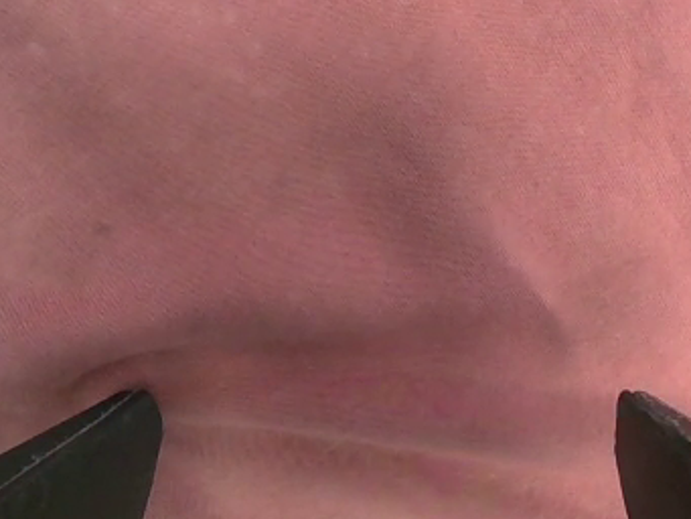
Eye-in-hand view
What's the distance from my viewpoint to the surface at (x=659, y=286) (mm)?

Around 159 millimeters.

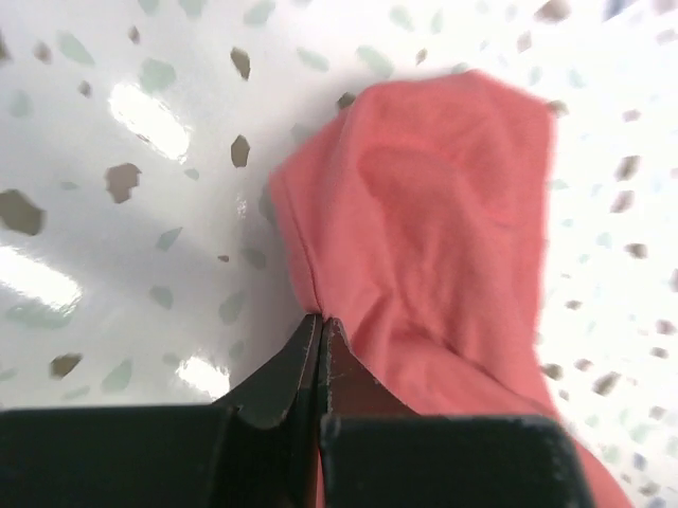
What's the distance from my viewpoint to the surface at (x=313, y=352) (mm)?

Around 106 millimeters.

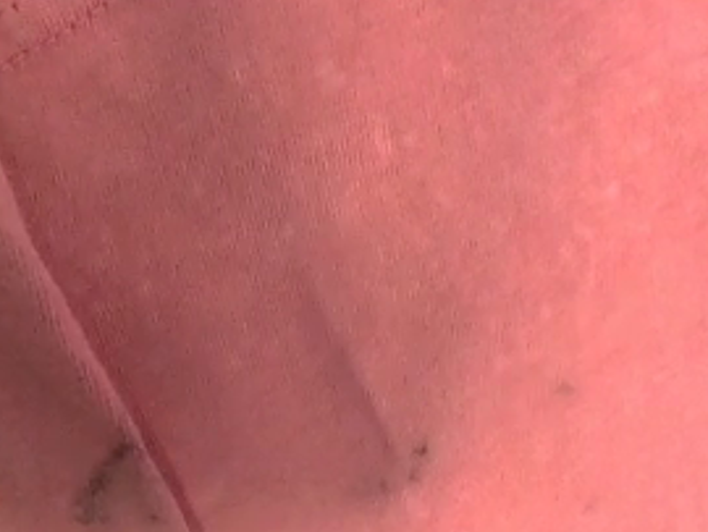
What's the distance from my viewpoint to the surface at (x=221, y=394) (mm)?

Around 149 millimeters.

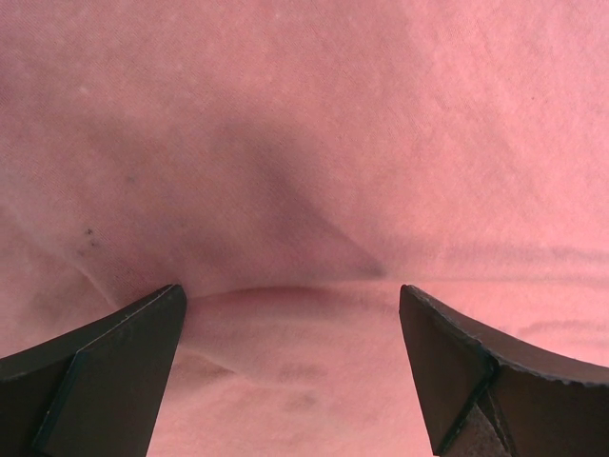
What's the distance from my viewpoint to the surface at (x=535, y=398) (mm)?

Around 61 millimeters.

